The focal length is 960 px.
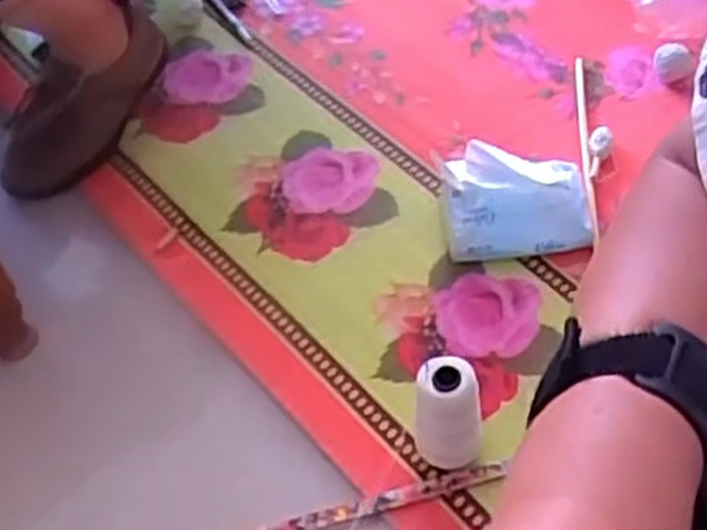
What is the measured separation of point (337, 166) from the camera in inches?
39.68

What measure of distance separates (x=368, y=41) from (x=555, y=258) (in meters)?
0.36

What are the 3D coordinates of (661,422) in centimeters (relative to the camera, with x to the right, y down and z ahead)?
(9.1, 4.6, 27.9)

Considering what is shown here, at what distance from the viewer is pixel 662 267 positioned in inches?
13.38

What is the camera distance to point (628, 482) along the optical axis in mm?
259

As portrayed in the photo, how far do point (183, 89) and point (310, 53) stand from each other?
151 millimetres

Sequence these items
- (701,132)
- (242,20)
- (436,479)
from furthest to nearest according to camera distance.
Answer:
(242,20)
(436,479)
(701,132)

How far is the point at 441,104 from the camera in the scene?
1037 millimetres

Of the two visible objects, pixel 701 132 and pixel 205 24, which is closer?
pixel 701 132

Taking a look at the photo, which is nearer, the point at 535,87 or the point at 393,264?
the point at 393,264

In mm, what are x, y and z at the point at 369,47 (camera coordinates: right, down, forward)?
(18, -251, 1088)

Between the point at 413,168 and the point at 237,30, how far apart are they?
0.959ft

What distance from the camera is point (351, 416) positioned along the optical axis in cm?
84.6

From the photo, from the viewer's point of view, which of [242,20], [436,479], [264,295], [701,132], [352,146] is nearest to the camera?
[701,132]

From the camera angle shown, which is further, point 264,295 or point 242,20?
point 242,20

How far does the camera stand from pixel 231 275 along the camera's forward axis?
0.94 m

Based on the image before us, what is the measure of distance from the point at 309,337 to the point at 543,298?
222mm

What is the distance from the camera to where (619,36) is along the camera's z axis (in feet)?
3.59

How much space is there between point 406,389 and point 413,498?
9.8 cm

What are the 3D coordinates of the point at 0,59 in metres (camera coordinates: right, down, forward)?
(-0.394, -0.233, 1.113)

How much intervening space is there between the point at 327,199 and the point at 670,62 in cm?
41.1

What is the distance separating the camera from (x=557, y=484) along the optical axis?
0.859 ft

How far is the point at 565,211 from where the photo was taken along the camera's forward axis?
90.5 centimetres
